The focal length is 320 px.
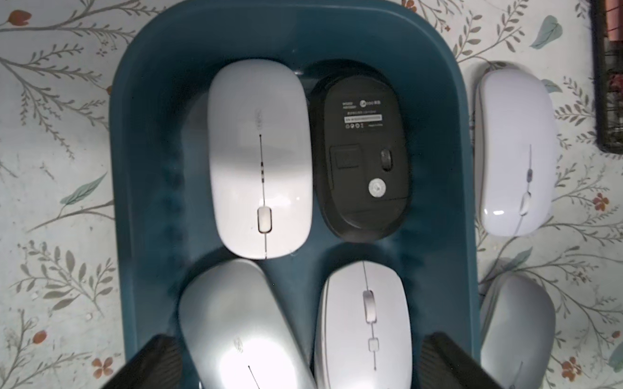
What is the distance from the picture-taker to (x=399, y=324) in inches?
7.95

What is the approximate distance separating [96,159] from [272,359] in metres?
0.148

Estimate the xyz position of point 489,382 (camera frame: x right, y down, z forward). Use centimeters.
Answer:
(4.1, 4.0, 7.9)

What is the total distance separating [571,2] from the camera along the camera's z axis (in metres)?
0.247

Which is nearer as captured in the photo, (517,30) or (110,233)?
(110,233)

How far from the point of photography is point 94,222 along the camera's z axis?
0.592ft

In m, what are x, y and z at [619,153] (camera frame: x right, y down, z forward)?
(0.240, -0.031, 0.260)

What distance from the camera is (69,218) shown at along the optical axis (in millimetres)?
177

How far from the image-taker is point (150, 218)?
14.5 cm

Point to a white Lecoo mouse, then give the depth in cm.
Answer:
(364,342), 19.4 cm

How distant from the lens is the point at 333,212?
0.591 feet

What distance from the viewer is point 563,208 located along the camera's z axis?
26.0 cm

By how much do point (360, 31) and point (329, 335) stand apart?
6.26 inches

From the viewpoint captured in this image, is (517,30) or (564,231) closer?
(517,30)

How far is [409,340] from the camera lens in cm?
20.6

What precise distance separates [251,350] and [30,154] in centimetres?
16.2

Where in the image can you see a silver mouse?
(244,342)

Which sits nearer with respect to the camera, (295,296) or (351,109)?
(351,109)

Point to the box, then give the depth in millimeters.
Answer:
(137,133), 134 millimeters

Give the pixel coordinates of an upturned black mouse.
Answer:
[362, 156]

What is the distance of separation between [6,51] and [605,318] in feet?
1.494
